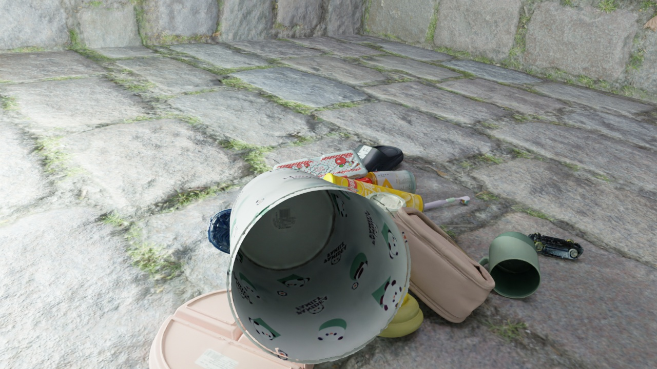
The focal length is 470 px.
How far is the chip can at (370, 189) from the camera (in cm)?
96.6
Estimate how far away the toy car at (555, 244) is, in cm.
94.8
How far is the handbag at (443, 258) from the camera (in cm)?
82.3
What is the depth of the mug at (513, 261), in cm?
84.8
